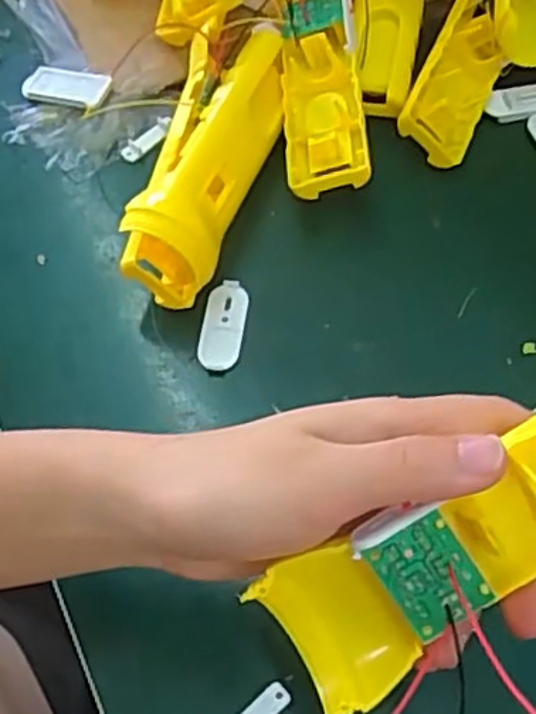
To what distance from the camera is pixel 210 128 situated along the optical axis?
425 mm

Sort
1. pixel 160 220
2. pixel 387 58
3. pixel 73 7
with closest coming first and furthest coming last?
pixel 160 220
pixel 387 58
pixel 73 7

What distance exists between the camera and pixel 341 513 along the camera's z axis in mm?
228

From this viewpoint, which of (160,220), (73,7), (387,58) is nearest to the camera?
(160,220)

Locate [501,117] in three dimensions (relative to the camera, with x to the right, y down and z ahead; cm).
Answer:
(13.4, -13.7, 47.1)

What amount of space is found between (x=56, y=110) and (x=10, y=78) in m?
0.04

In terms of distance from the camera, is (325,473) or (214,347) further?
(214,347)

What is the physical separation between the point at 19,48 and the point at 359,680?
428 mm

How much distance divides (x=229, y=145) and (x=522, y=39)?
187 mm

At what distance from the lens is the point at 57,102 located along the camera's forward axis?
48.2 cm

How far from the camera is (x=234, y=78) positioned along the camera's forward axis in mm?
439

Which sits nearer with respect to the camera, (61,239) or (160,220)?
(160,220)

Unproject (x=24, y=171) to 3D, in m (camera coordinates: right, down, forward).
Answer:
(-0.135, -0.103, 0.471)

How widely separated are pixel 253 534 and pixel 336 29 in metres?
0.32

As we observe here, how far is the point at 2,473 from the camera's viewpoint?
275 mm

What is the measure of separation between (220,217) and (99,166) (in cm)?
9.8

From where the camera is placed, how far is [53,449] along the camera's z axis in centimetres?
27.5

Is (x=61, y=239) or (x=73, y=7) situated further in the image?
(x=73, y=7)

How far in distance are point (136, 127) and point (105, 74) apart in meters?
0.04

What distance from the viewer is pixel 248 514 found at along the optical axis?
23.2 centimetres

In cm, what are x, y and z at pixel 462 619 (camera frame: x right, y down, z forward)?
(5.8, 7.9, 24.2)

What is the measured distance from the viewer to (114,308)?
0.43 metres

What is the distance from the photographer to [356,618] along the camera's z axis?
25.2 centimetres
